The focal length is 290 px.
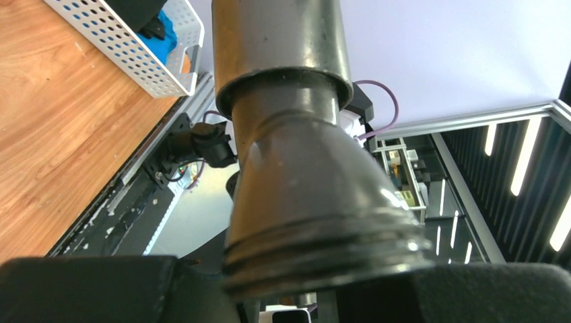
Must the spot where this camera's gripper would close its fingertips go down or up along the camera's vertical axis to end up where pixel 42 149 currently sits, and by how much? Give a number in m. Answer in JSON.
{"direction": "up", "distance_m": 0.037}

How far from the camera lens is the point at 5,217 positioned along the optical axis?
1.065 feet

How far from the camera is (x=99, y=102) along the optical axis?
0.464 metres

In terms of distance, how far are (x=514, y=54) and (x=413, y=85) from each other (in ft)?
0.801

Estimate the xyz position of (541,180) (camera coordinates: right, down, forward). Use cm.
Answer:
(250.3, 15.6, 286.0)

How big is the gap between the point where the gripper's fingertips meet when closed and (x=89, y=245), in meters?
0.405

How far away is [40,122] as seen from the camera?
37.3cm

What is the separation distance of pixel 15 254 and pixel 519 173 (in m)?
3.987

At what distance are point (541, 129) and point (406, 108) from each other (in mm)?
2851

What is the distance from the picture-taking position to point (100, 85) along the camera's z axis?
1.537 feet

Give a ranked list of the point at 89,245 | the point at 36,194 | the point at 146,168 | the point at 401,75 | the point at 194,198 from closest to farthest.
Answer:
the point at 36,194
the point at 89,245
the point at 146,168
the point at 194,198
the point at 401,75

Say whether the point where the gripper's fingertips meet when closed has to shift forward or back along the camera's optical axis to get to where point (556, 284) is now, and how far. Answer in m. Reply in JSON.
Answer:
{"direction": "back", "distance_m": 0.109}

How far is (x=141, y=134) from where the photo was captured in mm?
543

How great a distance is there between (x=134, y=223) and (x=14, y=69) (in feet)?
0.889

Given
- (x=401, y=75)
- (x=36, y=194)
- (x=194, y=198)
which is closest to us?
(x=36, y=194)

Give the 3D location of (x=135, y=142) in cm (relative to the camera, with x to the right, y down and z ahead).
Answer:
(-28.3, -3.9, 52.5)

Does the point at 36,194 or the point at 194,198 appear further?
the point at 194,198

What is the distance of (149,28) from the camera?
1.715ft

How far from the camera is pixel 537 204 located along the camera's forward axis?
9.749 ft

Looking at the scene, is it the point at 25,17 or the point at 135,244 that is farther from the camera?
the point at 25,17

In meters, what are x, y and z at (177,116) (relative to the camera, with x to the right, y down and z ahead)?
(-0.256, -0.108, 0.655)

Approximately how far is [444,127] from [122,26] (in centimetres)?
83.3

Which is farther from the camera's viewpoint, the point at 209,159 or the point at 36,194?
the point at 209,159

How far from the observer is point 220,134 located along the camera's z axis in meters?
0.557

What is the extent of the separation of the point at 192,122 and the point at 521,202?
151.30 inches

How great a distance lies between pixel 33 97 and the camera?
1.207 feet

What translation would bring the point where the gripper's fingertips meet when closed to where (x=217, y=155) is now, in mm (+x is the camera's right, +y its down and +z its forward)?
(-142, -35, 417)
